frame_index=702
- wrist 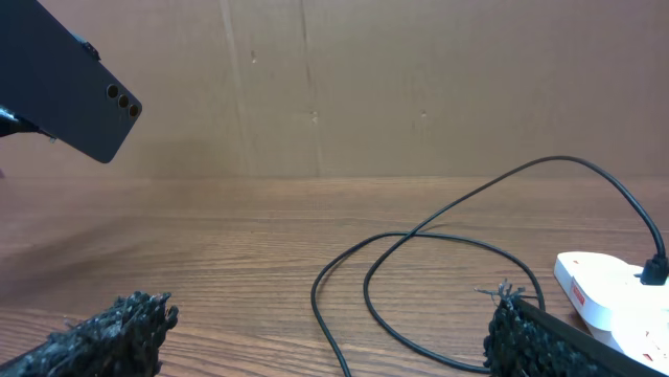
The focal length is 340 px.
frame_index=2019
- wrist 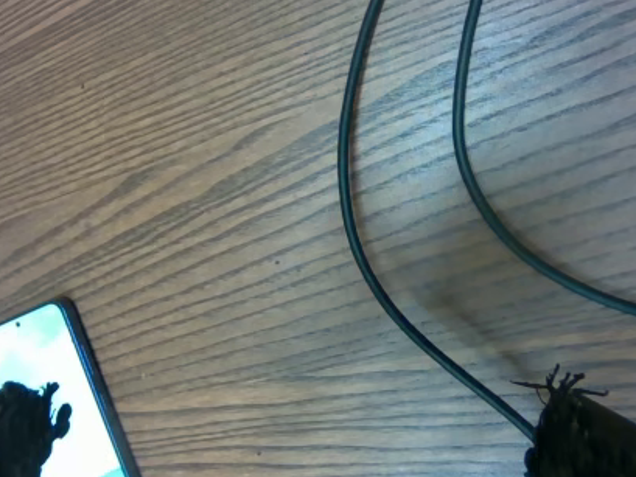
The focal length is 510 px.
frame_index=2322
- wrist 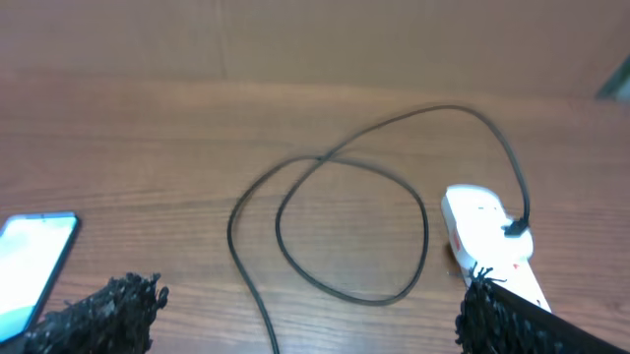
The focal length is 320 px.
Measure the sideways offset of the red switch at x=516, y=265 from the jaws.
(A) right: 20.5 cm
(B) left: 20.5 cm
A
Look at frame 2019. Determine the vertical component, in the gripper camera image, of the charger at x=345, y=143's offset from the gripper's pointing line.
Up: 1.2 cm.
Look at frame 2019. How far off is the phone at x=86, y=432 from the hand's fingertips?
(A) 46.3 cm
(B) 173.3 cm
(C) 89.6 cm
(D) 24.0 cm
D
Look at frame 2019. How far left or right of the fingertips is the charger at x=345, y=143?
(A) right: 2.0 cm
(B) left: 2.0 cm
A
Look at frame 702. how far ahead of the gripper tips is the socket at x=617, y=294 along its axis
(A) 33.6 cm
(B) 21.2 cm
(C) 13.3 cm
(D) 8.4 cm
C
